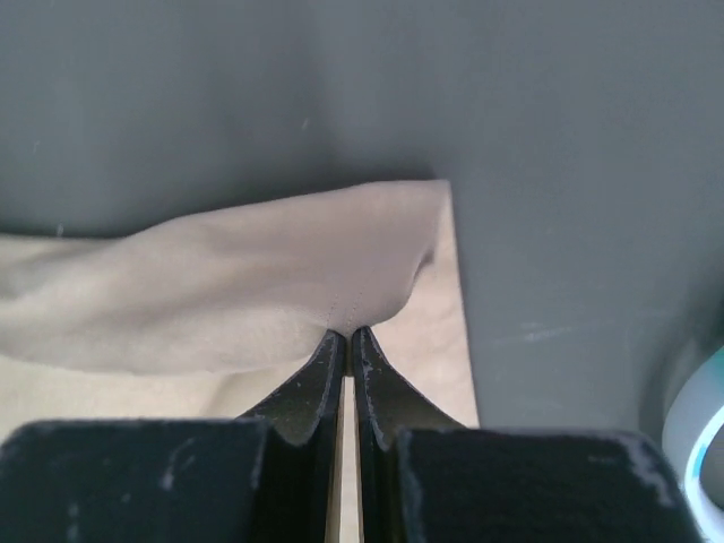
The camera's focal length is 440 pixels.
What's the camera depth reading for the spot at pixel (x=91, y=165)? approximately 26.0cm
What's the camera depth reading for the spot at pixel (x=582, y=163)? approximately 23.2cm
What's the camera depth reading for the spot at pixel (x=42, y=332)? approximately 26.4cm
What's the camera depth reading for the spot at pixel (x=497, y=311)? approximately 25.6cm
